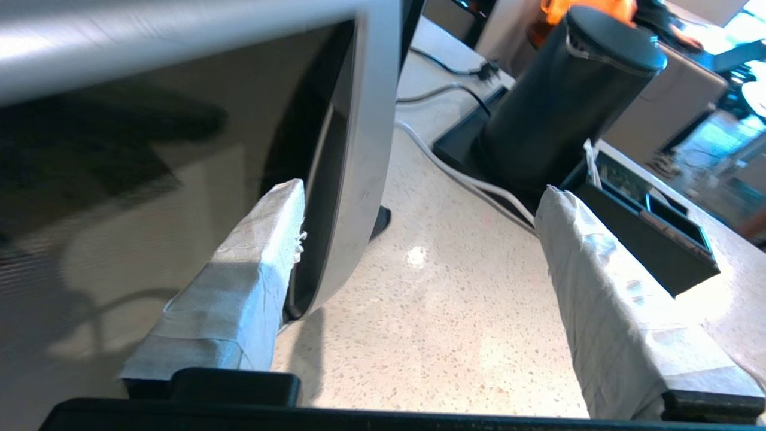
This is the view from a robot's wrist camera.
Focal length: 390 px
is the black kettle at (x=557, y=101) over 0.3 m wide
Nope.
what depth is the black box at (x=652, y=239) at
0.415 m.
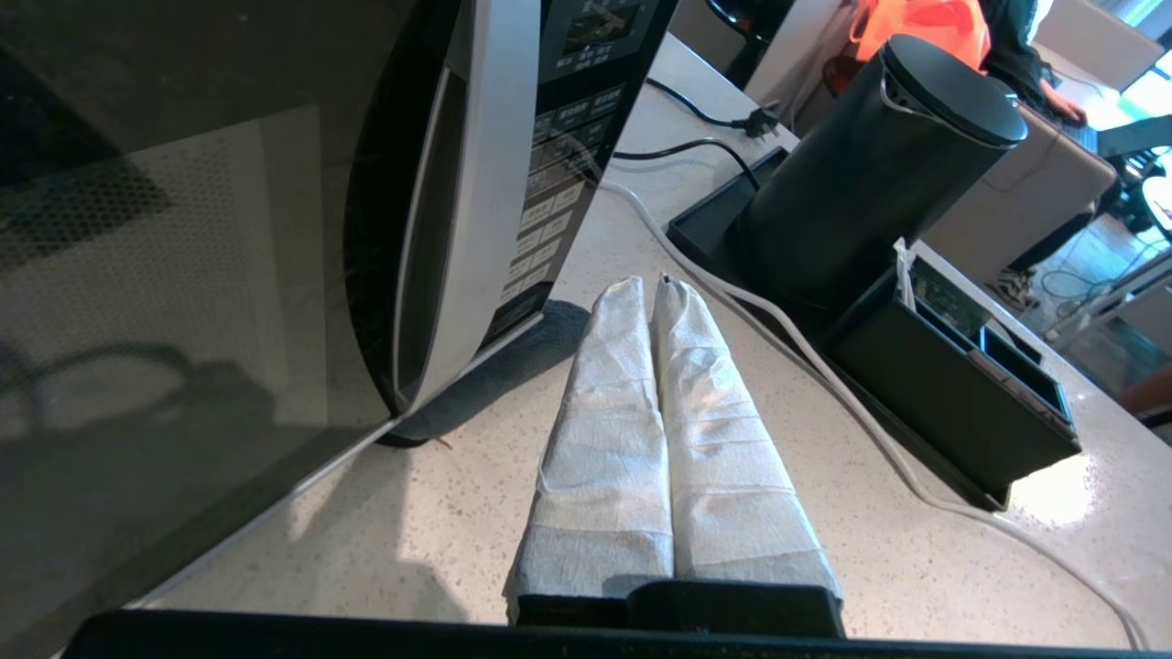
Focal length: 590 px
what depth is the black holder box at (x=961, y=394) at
0.437 m.
